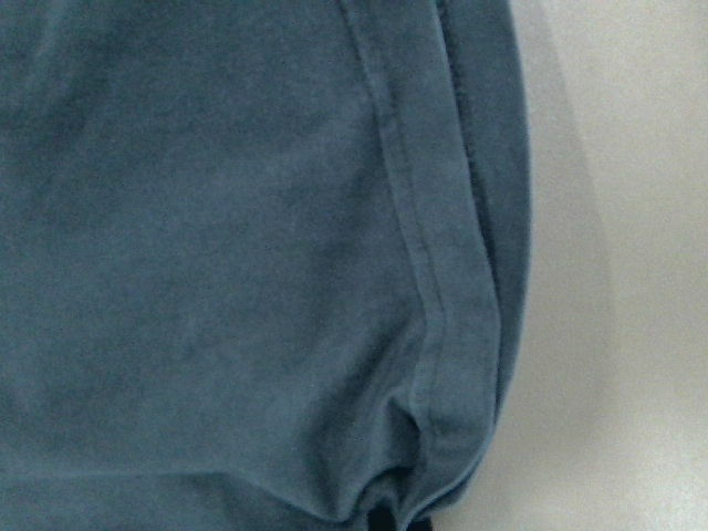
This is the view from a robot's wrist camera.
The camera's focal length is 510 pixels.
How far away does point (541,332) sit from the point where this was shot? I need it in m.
0.14 metres
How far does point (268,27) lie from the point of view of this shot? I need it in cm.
13 centimetres
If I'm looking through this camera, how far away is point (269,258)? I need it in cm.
14 centimetres
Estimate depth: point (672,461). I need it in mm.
142 millimetres
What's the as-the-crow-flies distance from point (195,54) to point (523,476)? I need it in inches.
6 inches
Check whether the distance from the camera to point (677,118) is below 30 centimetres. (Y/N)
Y
